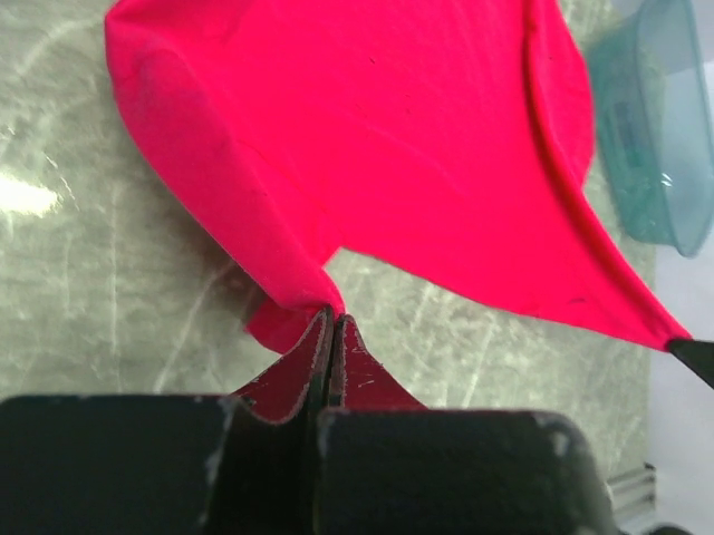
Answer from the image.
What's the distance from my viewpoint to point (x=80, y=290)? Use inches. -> The depth is 9.3 in.
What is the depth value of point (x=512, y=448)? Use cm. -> Close to 3.1 cm.
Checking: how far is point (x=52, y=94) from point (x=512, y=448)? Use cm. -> Estimated: 28.2 cm.
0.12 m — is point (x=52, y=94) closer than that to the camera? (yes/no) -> no
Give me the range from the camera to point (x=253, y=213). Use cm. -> Around 23.1 cm.
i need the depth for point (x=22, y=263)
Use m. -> That's 0.221 m.
